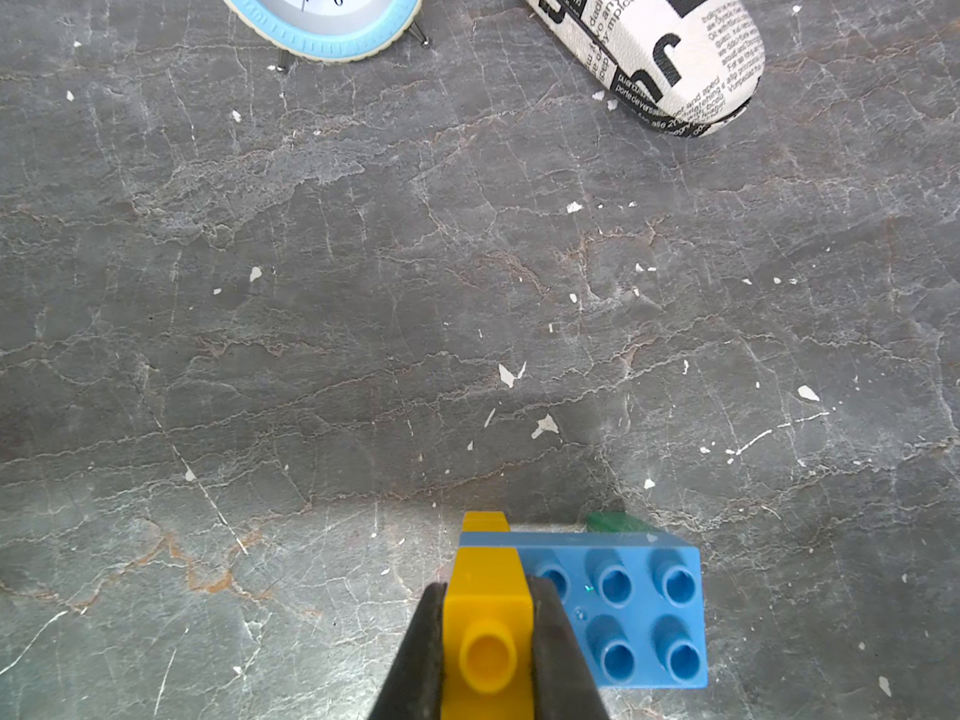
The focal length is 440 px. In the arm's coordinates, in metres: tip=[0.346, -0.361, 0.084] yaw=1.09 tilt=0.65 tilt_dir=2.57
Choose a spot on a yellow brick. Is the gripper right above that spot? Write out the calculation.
Yellow brick: pixel (487, 641)
Going straight down, the gripper lands at: (488, 612)
Gap right in the image ≈ -0.002 m
Gap up in the image ≈ 0.004 m
Image right, in the arm's axes = (cos(yaw), sin(yaw)) = (cos(1.09), sin(1.09)) = (0.462, 0.887)
Image up, in the arm's axes = (-sin(yaw), cos(yaw)) = (-0.887, 0.462)
Move = gap right · image right + gap up · image up = -0.002 · (0.462, 0.887) + 0.004 · (-0.887, 0.462) = (-0.004, 0.000) m
New position = tip + move = (0.346, -0.361) + (-0.004, 0.000) = (0.342, -0.361) m
Length of the move = √((-0.004)² + 0.000²) = 0.004 m
Lined up (within 0.02 m)? 0.004 < 0.02, so yes
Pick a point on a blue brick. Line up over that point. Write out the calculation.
Blue brick: pixel (615, 614)
Going straight down, the gripper lands at: (488, 612)
Gap right in the image ≈ 0.033 m
Gap up in the image ≈ -0.007 m
Image right, in the arm's axes = (cos(yaw), sin(yaw)) = (cos(1.09), sin(1.09)) = (0.462, 0.887)
Image up, in the arm's axes = (-sin(yaw), cos(yaw)) = (-0.887, 0.462)
Move = gap right · image right + gap up · image up = 0.033 · (0.462, 0.887) + (-0.007) · (-0.887, 0.462) = (0.021, 0.026) m
New position = tip + move = (0.346, -0.361) + (0.021, 0.026) = (0.367, -0.335) m
Length of the move = √(0.021² + 0.026²) = 0.033 m
Lined up to begin with (within 0.02 m)? 0.033 ≥ 0.02, so no
